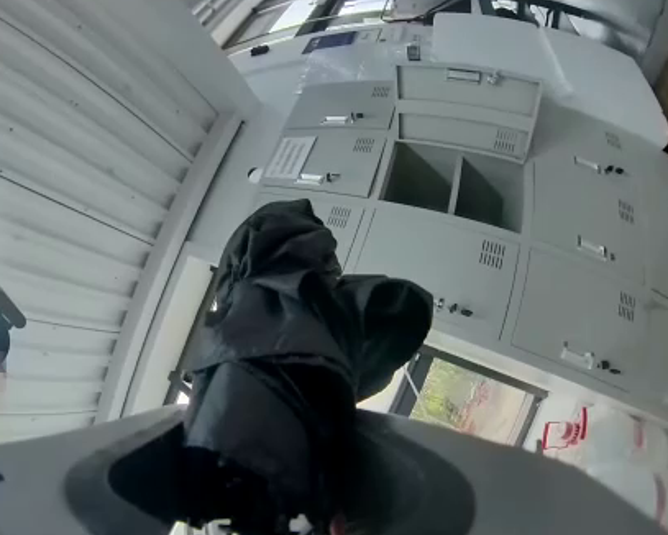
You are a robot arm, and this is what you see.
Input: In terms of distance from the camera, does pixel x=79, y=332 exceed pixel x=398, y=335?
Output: Yes
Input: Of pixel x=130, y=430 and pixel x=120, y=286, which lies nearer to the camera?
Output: Pixel x=130, y=430 is in front.
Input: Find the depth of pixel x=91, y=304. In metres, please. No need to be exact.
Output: It's 1.10 meters away.
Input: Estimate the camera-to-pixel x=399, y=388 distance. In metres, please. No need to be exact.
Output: About 1.21 meters from the camera.
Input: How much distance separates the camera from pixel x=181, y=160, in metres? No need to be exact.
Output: It's roughly 1.54 meters from the lens.
